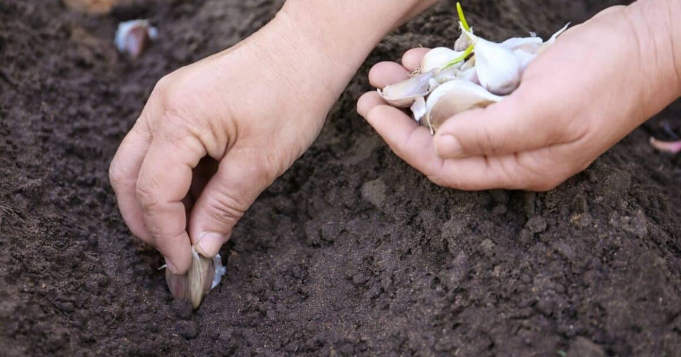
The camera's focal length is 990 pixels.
longest side of the garlic clove at (455,101): 0.03 m.
